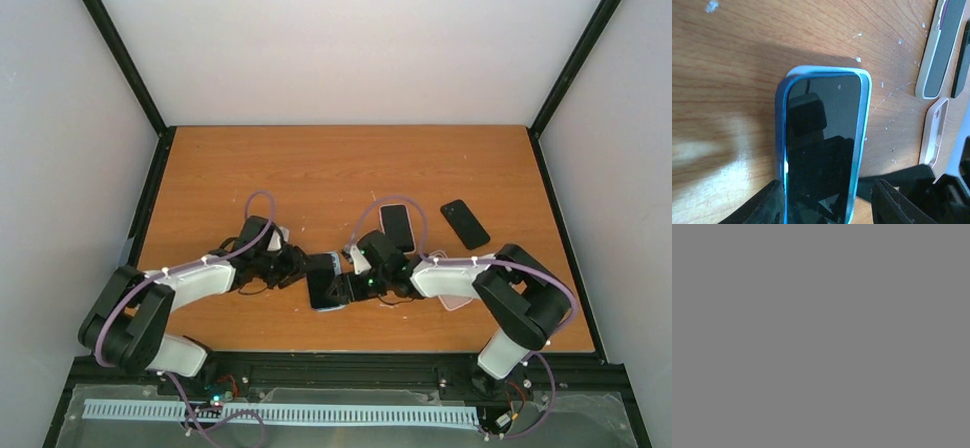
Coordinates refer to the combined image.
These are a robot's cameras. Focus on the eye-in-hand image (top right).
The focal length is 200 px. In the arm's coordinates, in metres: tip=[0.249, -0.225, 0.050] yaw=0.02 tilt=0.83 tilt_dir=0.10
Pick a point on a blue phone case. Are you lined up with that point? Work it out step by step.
Blue phone case: at (781, 150)
Where the gripper would land if it went straight down: (787, 164)
Offset right in the image ≈ -0.001 m
Offset up in the image ≈ 0.009 m
Image right, in the arm's axes = (cos(yaw), sin(yaw)) = (cos(0.02), sin(0.02)) = (1.000, 0.020)
Image up, in the arm's axes = (-sin(yaw), cos(yaw)) = (-0.020, 1.000)
Move = offset right × image right + offset up × image up = -0.001 × (1.000, 0.020) + 0.009 × (-0.020, 1.000) = (-0.001, 0.009) m
Target = tip + move = (0.249, -0.225) + (-0.001, 0.009) = (0.248, -0.216) m
Length of the move = √((-0.001)² + 0.009²) = 0.009 m
Lined up (within 0.02 m)? 0.009 < 0.02, so yes
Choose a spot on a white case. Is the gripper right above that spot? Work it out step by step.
White case: at (923, 90)
Where the gripper would land if it went straight down: (787, 164)
Offset right in the image ≈ 0.203 m
Offset up in the image ≈ 0.011 m
Image right, in the arm's axes = (cos(yaw), sin(yaw)) = (cos(0.02), sin(0.02)) = (1.000, 0.020)
Image up, in the arm's axes = (-sin(yaw), cos(yaw)) = (-0.020, 1.000)
Move = offset right × image right + offset up × image up = 0.203 × (1.000, 0.020) + 0.011 × (-0.020, 1.000) = (0.203, 0.015) m
Target = tip + move = (0.249, -0.225) + (0.203, 0.015) = (0.452, -0.210) m
Length of the move = √(0.203² + 0.015²) = 0.204 m
Lined up (within 0.02 m)? 0.204 ≥ 0.02, so no
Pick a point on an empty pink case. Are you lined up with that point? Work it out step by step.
Empty pink case: at (927, 135)
Where the gripper would land if it went straight down: (787, 164)
Offset right in the image ≈ 0.274 m
Offset up in the image ≈ -0.077 m (as if seen from straight overhead; perspective puts the point's pixel above the landing spot)
Image right, in the arm's axes = (cos(yaw), sin(yaw)) = (cos(0.02), sin(0.02)) = (1.000, 0.020)
Image up, in the arm's axes = (-sin(yaw), cos(yaw)) = (-0.020, 1.000)
Move = offset right × image right + offset up × image up = 0.274 × (1.000, 0.020) + (-0.077) × (-0.020, 1.000) = (0.276, -0.072) m
Target = tip + move = (0.249, -0.225) + (0.276, -0.072) = (0.525, -0.297) m
Length of the move = √(0.276² + (-0.072)²) = 0.285 m
Lined up (within 0.02 m)? 0.285 ≥ 0.02, so no
